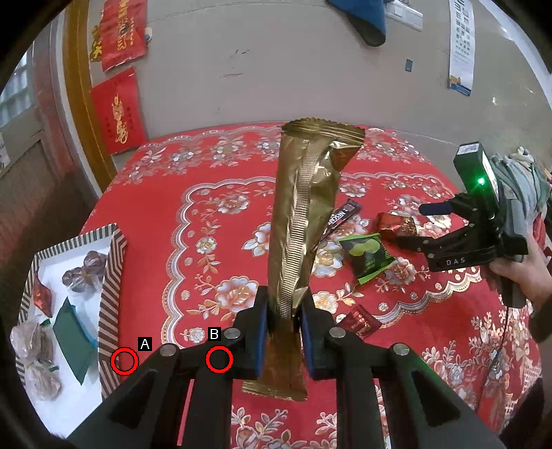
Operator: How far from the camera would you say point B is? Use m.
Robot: 0.061 m
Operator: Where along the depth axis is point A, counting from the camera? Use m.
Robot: 0.146 m
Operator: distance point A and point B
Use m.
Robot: 0.187 m
